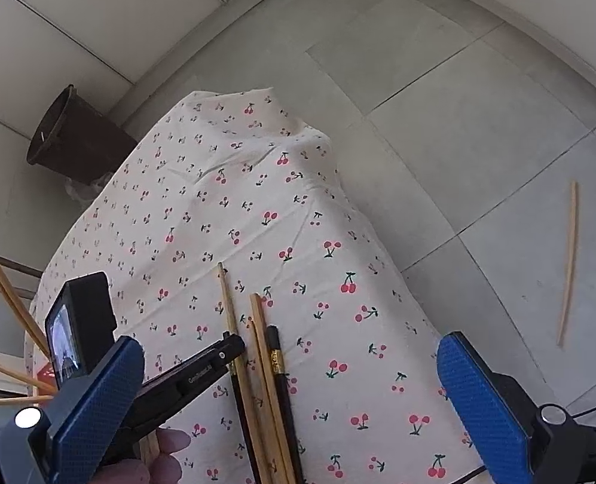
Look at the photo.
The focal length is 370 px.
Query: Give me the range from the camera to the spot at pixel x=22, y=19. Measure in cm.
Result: About 70.4 cm
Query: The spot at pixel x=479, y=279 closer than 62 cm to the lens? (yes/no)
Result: Yes
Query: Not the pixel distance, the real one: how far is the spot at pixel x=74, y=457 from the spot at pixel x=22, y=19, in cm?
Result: About 122.0 cm
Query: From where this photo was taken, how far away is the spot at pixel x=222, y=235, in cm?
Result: About 37.3 cm
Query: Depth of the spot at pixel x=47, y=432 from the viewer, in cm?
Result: About 6.1 cm
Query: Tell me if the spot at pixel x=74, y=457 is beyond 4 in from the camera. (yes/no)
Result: No
